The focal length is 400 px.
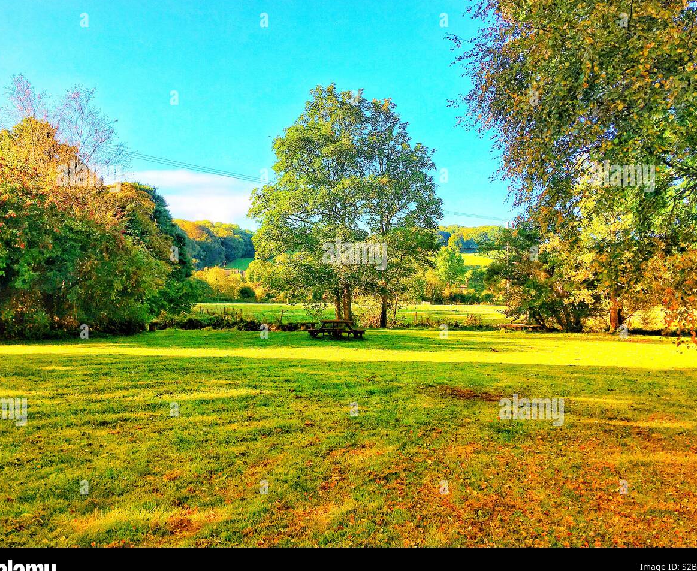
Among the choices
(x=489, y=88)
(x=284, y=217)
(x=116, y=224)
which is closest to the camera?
(x=489, y=88)

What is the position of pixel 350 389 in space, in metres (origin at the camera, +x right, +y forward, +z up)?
(0.06, 9.68, -2.50)

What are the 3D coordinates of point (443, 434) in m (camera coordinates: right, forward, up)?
(1.57, 6.67, -2.46)

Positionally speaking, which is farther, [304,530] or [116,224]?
[116,224]

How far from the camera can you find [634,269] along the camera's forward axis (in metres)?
6.46

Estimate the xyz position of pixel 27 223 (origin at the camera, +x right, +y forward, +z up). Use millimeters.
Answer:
(-14826, 18810, 2880)

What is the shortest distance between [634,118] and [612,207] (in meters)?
1.69

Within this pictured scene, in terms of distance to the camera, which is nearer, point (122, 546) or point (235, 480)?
point (122, 546)

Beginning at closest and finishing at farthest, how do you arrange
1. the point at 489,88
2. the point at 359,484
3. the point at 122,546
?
the point at 122,546, the point at 359,484, the point at 489,88

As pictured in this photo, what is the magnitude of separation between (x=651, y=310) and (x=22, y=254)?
118 ft

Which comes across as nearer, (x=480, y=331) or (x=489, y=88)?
(x=489, y=88)

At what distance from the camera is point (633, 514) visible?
166 inches

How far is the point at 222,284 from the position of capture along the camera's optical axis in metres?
42.3

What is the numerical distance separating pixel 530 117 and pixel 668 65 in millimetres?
2092

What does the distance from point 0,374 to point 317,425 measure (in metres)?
9.52

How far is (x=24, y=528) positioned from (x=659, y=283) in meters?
7.99

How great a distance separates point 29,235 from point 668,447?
23.9 metres

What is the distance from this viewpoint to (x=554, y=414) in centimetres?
790

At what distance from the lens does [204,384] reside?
9.94 metres

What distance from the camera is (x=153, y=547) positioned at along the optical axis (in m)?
3.58

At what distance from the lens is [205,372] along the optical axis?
37.4ft

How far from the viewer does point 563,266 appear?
26.2 m

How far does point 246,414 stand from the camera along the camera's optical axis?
24.7 feet
